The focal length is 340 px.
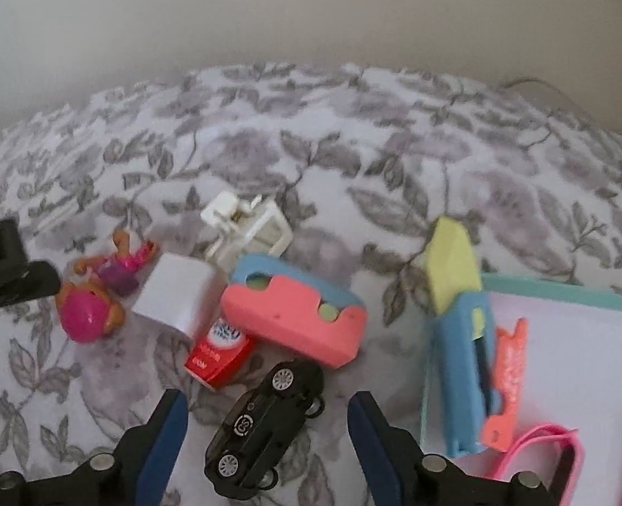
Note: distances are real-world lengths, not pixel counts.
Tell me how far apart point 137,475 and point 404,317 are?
15.5 centimetres

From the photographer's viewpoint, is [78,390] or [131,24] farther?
[131,24]

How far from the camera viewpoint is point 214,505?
0.131m

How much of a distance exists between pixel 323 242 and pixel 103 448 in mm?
187

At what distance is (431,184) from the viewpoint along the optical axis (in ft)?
0.783

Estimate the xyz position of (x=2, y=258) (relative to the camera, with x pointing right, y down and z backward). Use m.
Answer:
(-0.097, -0.003, -0.077)

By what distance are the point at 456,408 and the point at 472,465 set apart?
47mm

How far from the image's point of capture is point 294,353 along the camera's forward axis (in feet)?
0.580

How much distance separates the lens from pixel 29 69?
0.432 m

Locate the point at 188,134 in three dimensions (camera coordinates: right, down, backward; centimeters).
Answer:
(-11.6, -12.0, -30.9)

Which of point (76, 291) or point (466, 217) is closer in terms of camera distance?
point (76, 291)

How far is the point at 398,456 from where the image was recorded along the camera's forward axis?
7.7cm

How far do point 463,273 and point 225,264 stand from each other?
12.0 centimetres

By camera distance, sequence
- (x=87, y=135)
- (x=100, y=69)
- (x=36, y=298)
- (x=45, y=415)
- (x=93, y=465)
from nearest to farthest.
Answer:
(x=93, y=465) → (x=36, y=298) → (x=45, y=415) → (x=87, y=135) → (x=100, y=69)

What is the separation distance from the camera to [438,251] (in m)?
0.145

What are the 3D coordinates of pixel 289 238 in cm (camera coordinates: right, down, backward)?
(-1.3, -0.9, -21.6)

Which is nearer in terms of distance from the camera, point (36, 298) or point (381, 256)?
point (36, 298)

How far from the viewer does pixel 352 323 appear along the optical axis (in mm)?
165

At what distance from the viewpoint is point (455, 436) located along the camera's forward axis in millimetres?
117

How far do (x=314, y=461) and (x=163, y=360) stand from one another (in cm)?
10.4

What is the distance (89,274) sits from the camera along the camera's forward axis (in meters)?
0.204

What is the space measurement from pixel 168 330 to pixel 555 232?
10.79 inches

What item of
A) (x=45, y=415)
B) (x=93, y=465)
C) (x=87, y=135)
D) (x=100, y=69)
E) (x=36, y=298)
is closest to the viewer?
(x=93, y=465)
